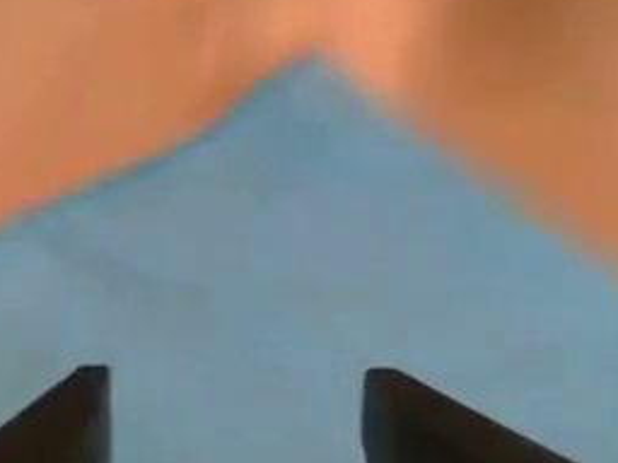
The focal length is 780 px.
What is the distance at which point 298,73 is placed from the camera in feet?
1.02

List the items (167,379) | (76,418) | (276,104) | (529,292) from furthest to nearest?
(276,104), (529,292), (167,379), (76,418)

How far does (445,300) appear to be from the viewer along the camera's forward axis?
0.788ft

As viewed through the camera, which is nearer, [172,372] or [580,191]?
[172,372]

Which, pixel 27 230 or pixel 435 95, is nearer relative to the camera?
pixel 27 230

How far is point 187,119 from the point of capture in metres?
0.29

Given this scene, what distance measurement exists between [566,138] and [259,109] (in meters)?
0.11

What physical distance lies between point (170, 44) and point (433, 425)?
0.26m

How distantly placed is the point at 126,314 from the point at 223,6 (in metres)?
0.17

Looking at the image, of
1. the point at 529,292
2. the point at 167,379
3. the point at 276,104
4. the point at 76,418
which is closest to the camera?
the point at 76,418

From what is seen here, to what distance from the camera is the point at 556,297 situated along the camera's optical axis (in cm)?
24.5

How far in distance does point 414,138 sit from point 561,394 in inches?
4.20

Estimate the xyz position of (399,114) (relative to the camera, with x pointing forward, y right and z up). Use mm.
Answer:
(298, 31, 42)

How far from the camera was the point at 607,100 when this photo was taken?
313 millimetres

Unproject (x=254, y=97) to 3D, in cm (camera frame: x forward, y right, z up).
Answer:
(29.9, -2.1, 5.0)

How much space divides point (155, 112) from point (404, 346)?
0.13 meters

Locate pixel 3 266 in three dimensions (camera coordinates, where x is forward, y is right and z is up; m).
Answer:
(0.232, -0.094, -0.011)

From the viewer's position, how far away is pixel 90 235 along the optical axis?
0.24 meters

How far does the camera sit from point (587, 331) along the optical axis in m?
0.24

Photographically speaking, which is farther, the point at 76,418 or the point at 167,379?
the point at 167,379

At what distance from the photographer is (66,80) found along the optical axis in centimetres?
29.7

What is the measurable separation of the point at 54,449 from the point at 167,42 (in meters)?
0.27

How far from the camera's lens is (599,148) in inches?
11.59
